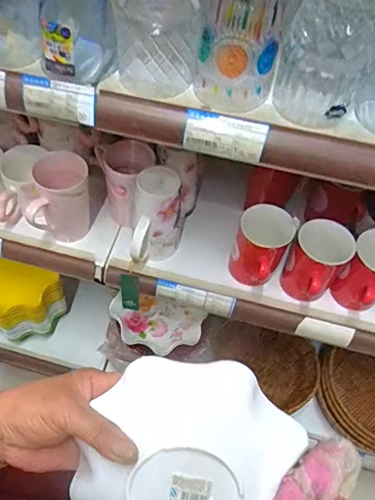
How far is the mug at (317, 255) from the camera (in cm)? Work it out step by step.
Opposite edges: (336, 222), (296, 301)
Actual size ≈ 12.8 cm
Apparent size = √((336 − 296)² + (301 − 222)²) = 89 px
Focal length ≈ 440 px
Depth = focal length × actual size ÷ apparent size = 440 × 12.8 ÷ 89 = 63.3 cm
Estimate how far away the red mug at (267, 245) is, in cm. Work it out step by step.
Opposite edges: (277, 206), (239, 283)
Actual size ≈ 12.7 cm
Apparent size = √((277 − 239)² + (283 − 206)²) = 86 px
Depth = focal length × actual size ÷ apparent size = 440 × 12.7 ÷ 86 = 65.0 cm
